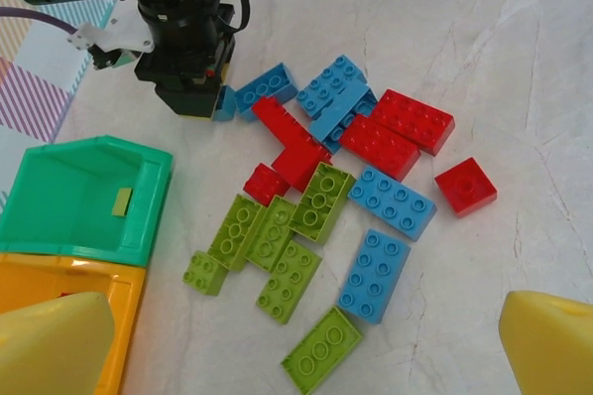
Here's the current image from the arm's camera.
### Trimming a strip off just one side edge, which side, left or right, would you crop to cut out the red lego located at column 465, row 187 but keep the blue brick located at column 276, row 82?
right

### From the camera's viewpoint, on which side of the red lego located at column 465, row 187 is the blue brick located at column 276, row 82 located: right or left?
left

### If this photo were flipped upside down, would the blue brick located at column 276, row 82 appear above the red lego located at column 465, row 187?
no

